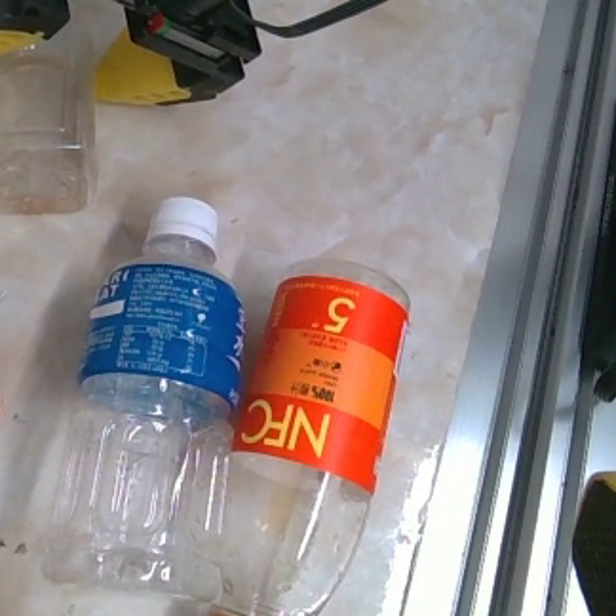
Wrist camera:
- The orange NFC bottle located at 318,394 left of the hand?
- no
- Where the orange NFC bottle located at 318,394 currently is, that's where the blue-labelled bottle located at 149,442 should go; what's the move in the camera's left/right, up/down and forward/back directions?
- right: 62 mm, up: 15 mm and forward: 10 mm
